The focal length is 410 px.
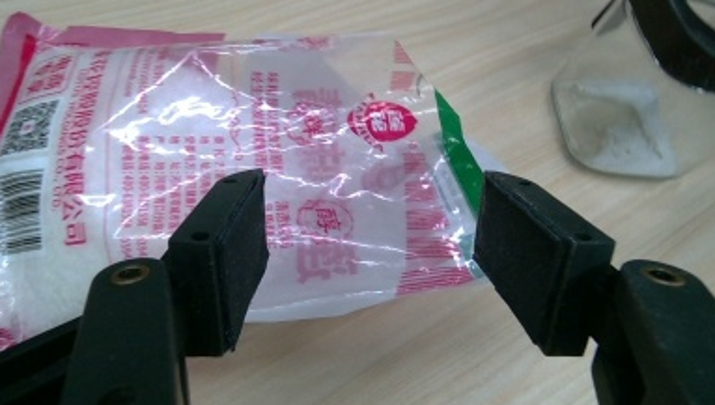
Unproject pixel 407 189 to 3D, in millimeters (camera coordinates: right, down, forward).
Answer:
(20, -5, 158)

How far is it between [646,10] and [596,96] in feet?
0.137

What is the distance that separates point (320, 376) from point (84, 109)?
5.18 inches

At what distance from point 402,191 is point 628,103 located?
12.4 centimetres

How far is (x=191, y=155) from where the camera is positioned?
0.147 m

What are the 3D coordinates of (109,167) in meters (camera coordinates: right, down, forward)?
(-0.087, -0.012, 0.139)

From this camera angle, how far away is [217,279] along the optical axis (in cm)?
7.2

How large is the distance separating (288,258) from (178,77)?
0.079m

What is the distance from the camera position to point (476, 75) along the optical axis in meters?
0.249

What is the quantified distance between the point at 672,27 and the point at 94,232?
0.230 meters

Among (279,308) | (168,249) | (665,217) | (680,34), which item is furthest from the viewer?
(665,217)

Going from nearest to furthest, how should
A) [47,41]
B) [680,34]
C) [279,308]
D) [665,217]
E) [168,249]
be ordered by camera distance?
[168,249], [279,308], [680,34], [47,41], [665,217]

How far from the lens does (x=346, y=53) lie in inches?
6.35

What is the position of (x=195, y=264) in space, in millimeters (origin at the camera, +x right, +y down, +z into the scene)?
(-29, 11, 71)

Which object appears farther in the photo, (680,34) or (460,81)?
(460,81)

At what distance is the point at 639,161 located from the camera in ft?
0.694

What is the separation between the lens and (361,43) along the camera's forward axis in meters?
0.160

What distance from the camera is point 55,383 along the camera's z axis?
0.061 meters

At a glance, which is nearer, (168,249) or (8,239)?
(168,249)

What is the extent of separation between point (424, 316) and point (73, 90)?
16.5 cm

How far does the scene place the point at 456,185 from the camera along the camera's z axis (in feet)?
0.534

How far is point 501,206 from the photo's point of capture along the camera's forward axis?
0.098m

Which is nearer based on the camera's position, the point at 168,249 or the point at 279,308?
the point at 168,249
